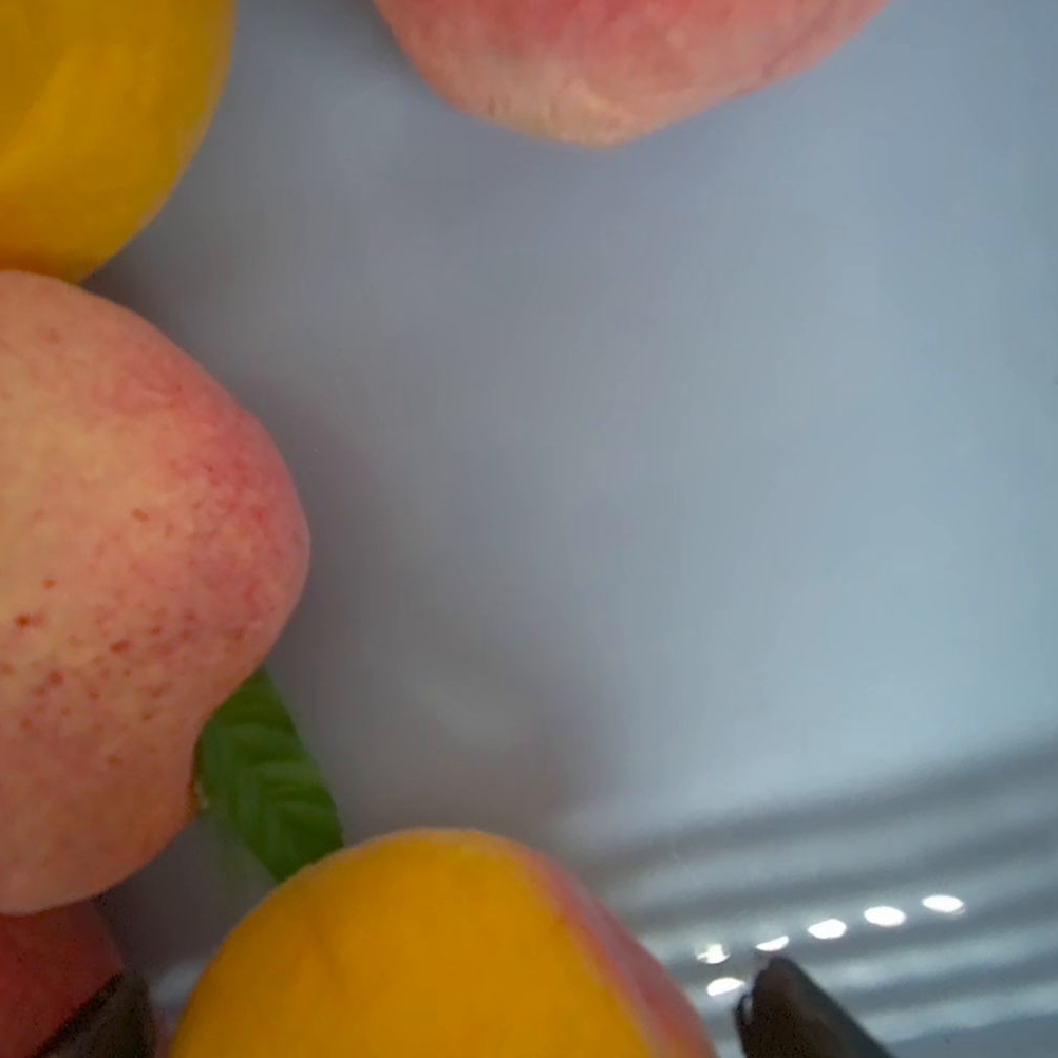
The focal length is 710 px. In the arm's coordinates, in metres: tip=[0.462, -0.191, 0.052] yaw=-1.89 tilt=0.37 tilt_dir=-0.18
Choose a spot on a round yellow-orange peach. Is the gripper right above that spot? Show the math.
Round yellow-orange peach: at (447, 1038)
Going straight down, the gripper lands at: (463, 872)
Gap right in the picture ≈ 0.002 m
Gap up in the picture ≈ 0.017 m (measured parallel to the ground, though from here the point appears below the landing spot)
Picture right, in the arm's axes = (cos(yaw), sin(yaw)) = (cos(-1.89), sin(-1.89)) = (-0.314, -0.949)
Picture up, in the arm's axes = (-sin(yaw), cos(yaw)) = (0.949, -0.314)
Move = gap right × picture right + gap up × picture up = 0.002 × (-0.314, -0.949) + 0.017 × (0.949, -0.314) = (0.016, -0.007) m
New position = tip + move = (0.462, -0.191) + (0.016, -0.007) = (0.478, -0.198) m
Length of the move = √(0.016² + (-0.007)²) = 0.017 m
Lined up (within 0.02 m)? 0.017 < 0.02, so yes
